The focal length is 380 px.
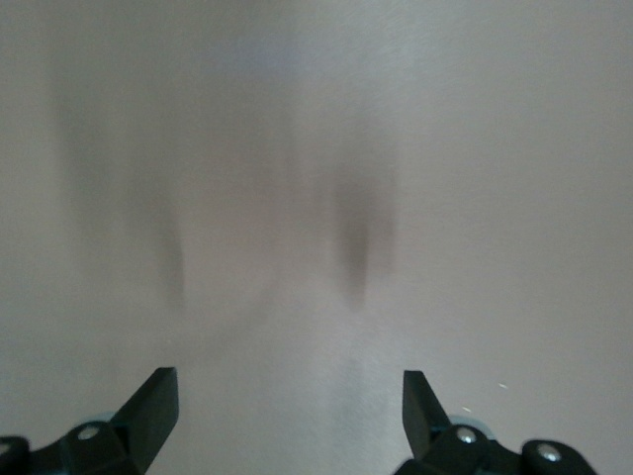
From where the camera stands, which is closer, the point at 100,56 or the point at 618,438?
the point at 100,56

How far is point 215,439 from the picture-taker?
206mm

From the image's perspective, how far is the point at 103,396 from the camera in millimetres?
200

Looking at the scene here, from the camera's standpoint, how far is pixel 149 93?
17.9cm

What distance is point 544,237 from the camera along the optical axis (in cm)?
19.6

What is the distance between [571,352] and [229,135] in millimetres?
213

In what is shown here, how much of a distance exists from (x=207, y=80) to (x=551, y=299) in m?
0.206

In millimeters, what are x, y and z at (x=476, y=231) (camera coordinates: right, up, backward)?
(80, 4, -194)

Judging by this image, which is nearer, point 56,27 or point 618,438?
point 56,27

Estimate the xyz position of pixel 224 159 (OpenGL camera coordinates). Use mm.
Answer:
(-46, 38, -184)

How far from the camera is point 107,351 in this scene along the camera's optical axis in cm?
19.6

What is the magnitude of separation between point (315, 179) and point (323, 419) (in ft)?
0.420

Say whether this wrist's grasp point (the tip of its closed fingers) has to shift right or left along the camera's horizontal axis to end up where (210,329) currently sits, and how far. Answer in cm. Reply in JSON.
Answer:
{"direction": "left", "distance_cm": 4.5}

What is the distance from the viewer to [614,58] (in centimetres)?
18.4

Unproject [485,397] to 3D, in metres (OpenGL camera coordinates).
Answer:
(0.091, -0.087, -0.208)

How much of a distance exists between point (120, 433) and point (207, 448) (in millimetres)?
109

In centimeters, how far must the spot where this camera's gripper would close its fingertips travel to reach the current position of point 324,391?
4.8

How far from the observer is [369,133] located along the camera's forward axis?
185mm

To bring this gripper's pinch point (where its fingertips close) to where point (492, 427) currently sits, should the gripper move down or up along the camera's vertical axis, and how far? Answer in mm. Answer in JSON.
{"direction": "down", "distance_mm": 45}

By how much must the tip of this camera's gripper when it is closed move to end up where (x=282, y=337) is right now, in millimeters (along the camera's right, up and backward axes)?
(-8, 8, -35)

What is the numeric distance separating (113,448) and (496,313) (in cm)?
18.0

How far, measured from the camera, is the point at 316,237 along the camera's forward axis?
0.192 metres

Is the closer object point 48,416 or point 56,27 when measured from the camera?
point 56,27

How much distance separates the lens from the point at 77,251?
0.188 metres

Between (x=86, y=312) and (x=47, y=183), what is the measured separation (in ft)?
0.216
